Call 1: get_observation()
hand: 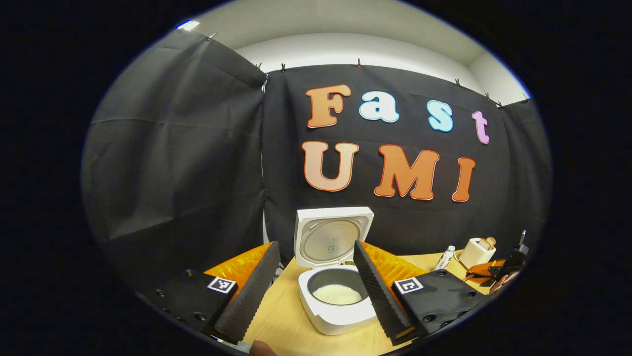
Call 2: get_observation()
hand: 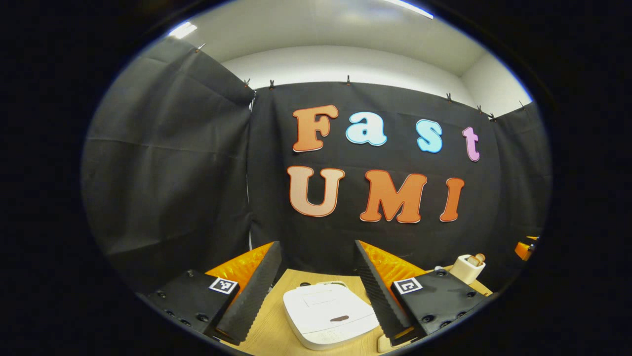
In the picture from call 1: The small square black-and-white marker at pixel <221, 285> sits 5.9 cm from the camera.
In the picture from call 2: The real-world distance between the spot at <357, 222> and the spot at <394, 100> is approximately 87.2 cm.
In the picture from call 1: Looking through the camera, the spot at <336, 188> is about 90.9 cm away.
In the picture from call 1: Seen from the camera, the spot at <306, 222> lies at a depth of 39.9 cm.
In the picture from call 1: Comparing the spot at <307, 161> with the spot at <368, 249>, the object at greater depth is the spot at <307, 161>.
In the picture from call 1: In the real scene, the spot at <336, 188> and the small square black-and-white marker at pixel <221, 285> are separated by 86.8 cm, point to point.
